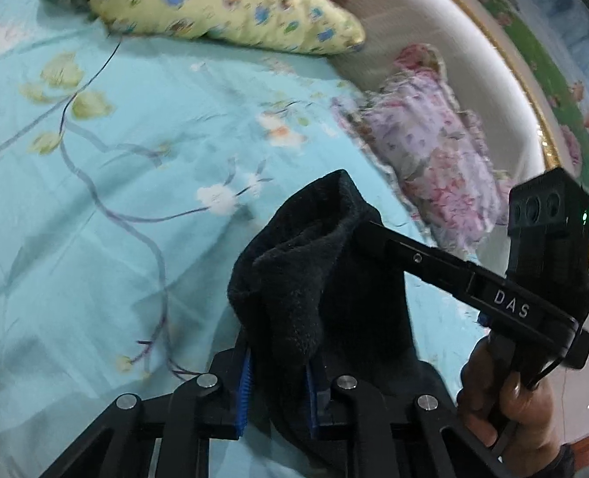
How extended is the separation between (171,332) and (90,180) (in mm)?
89

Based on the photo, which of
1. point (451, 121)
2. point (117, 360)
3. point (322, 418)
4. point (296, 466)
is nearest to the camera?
point (322, 418)

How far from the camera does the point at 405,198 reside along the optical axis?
1.485ft

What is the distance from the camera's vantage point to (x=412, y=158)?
1.395 ft

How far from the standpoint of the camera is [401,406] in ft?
0.219

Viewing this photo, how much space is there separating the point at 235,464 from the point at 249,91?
12.62 inches

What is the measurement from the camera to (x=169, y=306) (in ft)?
0.374

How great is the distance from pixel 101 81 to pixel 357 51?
516 mm

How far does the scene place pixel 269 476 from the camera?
10.3cm

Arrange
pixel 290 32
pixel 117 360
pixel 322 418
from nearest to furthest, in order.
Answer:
1. pixel 322 418
2. pixel 117 360
3. pixel 290 32

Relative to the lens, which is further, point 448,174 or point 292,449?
point 448,174

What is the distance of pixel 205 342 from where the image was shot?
0.119 m

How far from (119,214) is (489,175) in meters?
0.611

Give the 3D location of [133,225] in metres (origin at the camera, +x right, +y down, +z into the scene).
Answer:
(-0.080, -0.008, 0.117)

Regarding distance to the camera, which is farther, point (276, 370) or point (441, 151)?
point (441, 151)

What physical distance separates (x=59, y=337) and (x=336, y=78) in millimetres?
561

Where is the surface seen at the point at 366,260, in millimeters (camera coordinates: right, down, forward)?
(43, 12, 156)

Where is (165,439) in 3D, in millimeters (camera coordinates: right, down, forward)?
(-31, 48, 46)

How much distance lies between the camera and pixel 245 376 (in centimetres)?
8.1

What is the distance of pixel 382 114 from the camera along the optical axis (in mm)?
420

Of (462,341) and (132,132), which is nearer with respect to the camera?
(132,132)

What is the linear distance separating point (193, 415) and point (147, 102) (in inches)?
7.59

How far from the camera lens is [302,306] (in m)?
0.093
